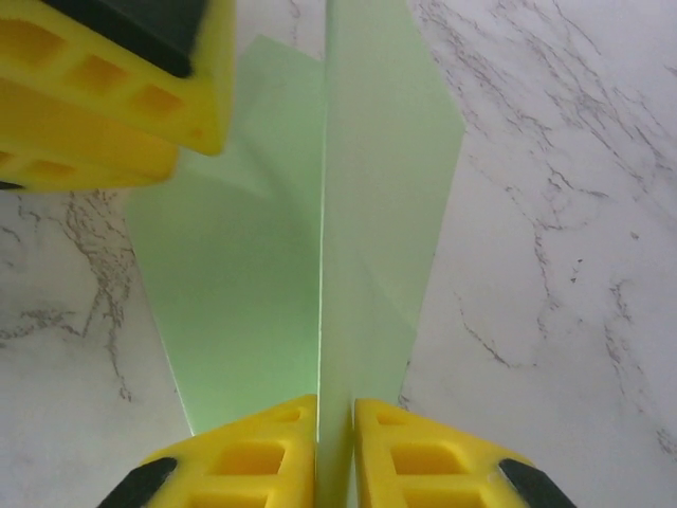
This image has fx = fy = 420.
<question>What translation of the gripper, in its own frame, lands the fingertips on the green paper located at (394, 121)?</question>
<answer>right 2.1 cm, then up 5.1 cm, then forward 10.9 cm</answer>
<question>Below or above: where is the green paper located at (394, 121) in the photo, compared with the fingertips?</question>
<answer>above</answer>
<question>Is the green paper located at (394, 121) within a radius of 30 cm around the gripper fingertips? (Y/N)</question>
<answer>Y</answer>
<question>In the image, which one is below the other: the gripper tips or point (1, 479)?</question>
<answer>point (1, 479)</answer>
